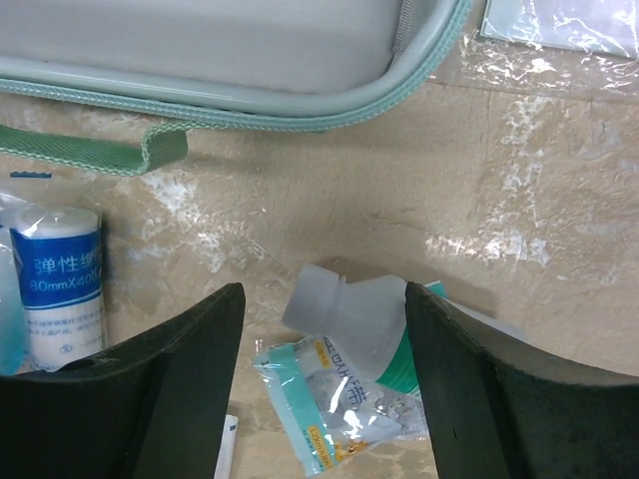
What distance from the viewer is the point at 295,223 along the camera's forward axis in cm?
18.2

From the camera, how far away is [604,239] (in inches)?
6.81

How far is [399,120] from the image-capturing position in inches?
6.46

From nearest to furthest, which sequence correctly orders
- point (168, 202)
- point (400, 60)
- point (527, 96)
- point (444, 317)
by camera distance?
point (400, 60), point (444, 317), point (527, 96), point (168, 202)

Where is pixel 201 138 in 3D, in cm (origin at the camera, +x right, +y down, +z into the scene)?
(-5.6, -4.8, 17.3)

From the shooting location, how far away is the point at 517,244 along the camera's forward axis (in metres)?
0.177

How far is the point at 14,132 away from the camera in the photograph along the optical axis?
13.3cm

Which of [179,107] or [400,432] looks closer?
[179,107]

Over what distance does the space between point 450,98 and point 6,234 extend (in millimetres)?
212

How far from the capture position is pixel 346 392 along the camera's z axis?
19.6cm

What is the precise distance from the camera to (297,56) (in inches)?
5.97

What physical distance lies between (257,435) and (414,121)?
0.615ft

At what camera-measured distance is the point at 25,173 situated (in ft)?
0.605

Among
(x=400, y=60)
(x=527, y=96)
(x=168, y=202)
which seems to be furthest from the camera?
(x=168, y=202)

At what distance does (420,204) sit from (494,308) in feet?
0.209

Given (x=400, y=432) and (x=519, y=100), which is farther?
(x=400, y=432)

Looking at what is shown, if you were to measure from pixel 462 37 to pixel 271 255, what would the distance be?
123 millimetres

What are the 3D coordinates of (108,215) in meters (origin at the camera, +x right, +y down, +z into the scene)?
(-0.106, -0.015, 0.188)

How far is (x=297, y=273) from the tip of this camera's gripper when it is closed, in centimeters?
4.3

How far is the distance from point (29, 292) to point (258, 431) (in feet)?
0.443

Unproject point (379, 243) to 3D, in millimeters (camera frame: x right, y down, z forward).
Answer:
(24, -1, 182)

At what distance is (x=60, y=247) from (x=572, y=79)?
8.66 inches

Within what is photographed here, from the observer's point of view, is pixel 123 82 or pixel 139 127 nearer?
pixel 123 82

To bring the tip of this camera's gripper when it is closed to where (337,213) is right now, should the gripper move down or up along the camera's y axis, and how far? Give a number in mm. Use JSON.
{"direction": "up", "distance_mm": 33}

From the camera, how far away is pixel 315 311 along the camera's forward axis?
0.160 m

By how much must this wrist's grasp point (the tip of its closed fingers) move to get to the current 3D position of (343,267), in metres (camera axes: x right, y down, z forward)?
(0.009, -0.007, 0.038)

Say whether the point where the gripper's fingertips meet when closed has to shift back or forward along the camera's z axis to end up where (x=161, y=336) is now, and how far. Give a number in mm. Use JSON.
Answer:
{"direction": "back", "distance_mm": 58}
